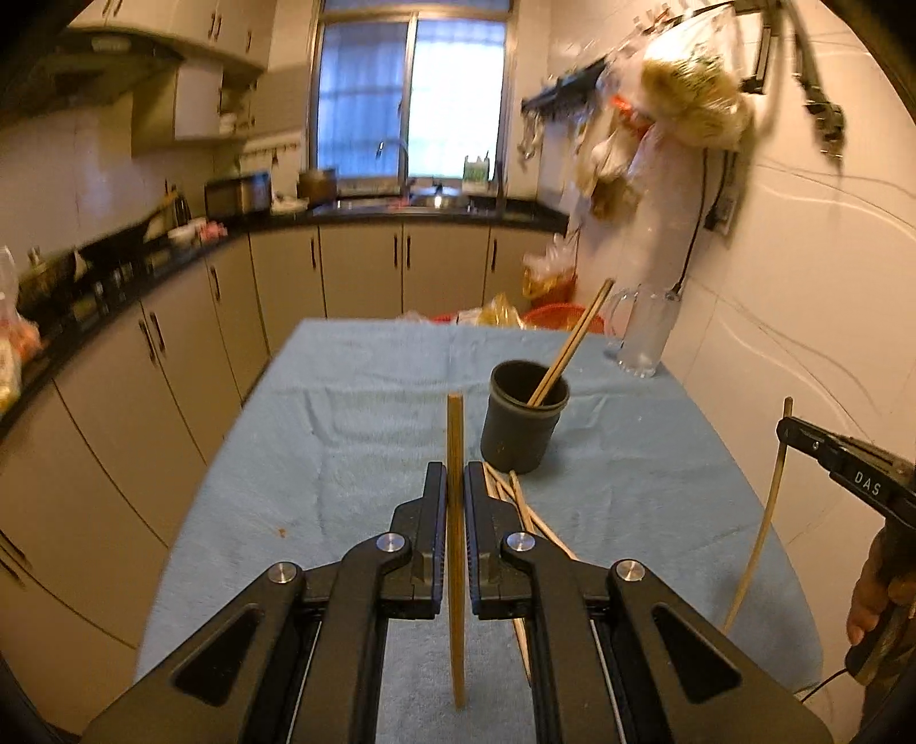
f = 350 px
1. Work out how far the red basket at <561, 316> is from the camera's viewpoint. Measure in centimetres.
About 103.9 cm
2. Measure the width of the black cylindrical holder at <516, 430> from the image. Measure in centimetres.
About 6.9 cm
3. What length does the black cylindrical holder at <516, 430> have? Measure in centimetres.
About 12.0 cm
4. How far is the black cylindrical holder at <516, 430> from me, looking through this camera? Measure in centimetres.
About 33.6 cm
